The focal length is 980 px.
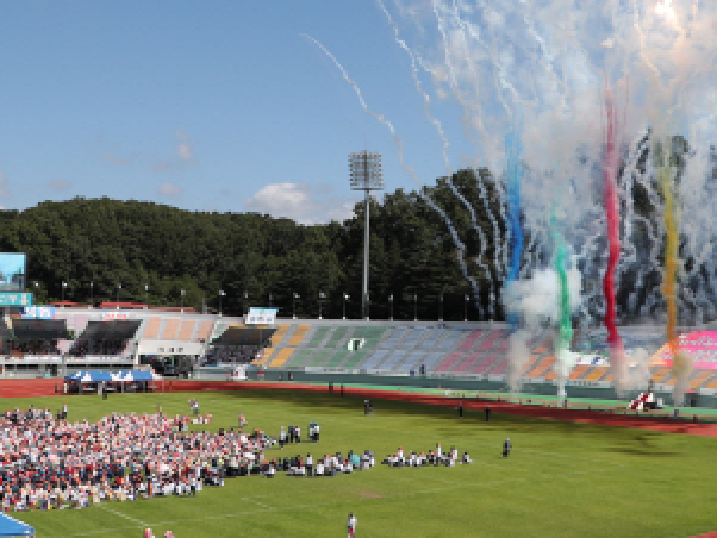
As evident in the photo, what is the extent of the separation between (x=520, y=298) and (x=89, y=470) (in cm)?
3759

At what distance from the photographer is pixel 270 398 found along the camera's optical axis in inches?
2948

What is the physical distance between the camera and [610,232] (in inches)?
2387

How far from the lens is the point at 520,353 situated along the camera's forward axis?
7212cm

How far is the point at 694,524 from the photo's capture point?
32.8 m

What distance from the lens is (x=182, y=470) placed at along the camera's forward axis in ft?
130

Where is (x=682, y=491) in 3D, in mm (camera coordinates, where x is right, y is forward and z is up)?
(12770, 38495, -8724)

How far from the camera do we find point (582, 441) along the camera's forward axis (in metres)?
52.9

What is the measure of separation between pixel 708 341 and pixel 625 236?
35.6ft

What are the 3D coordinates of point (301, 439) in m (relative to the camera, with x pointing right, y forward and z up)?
(-2.81, 52.02, -8.67)

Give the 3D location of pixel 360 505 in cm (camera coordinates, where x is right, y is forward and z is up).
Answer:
(18, 3626, -843)

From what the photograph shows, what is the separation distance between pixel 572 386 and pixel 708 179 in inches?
977

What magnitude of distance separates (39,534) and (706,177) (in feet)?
147

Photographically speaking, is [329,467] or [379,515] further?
[329,467]

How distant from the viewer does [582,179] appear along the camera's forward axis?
6463cm

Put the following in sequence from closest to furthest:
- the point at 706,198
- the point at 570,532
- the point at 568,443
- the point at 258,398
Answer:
the point at 570,532 → the point at 568,443 → the point at 706,198 → the point at 258,398

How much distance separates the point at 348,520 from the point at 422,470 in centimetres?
1303

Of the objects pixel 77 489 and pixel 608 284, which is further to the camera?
pixel 608 284

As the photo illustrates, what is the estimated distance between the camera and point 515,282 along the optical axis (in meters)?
71.2

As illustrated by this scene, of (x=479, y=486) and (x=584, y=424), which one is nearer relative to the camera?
(x=479, y=486)

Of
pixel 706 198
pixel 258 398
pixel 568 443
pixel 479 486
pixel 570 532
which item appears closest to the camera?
pixel 570 532

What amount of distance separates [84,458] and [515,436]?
23800 millimetres

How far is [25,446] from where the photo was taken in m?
44.6
